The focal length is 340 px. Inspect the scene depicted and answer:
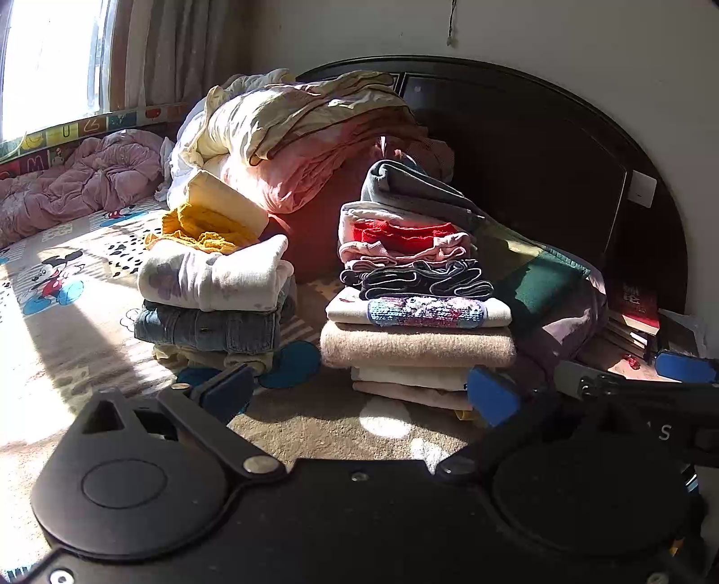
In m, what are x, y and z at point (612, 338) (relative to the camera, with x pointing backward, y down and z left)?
(-0.598, 0.112, -0.566)

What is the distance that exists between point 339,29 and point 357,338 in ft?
4.400

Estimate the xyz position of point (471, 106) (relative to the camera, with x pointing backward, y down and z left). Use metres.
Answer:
(-0.814, -0.516, -0.310)

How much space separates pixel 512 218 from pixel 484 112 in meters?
0.309

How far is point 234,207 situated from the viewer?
0.589 meters

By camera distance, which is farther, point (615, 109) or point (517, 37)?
point (517, 37)

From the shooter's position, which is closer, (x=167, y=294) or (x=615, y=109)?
(x=167, y=294)

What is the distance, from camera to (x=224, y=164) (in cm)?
76.4

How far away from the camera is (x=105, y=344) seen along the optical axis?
44.5 cm

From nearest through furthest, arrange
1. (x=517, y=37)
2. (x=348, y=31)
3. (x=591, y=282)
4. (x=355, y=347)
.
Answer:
1. (x=355, y=347)
2. (x=591, y=282)
3. (x=517, y=37)
4. (x=348, y=31)

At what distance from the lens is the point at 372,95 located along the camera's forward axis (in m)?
0.729

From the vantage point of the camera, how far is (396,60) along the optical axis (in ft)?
3.095

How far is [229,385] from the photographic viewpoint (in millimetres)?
113

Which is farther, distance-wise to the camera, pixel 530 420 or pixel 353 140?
pixel 353 140

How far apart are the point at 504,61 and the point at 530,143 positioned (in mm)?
297

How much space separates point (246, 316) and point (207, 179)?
284 millimetres

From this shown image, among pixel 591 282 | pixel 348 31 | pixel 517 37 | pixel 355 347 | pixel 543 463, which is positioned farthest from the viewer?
pixel 348 31

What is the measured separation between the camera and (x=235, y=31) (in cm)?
135.6

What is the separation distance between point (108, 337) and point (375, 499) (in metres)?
0.608

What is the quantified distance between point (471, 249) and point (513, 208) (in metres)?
0.390

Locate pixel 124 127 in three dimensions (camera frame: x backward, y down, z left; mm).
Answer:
(-1221, -808, 1188)

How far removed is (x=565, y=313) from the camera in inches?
21.33

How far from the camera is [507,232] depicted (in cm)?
69.6
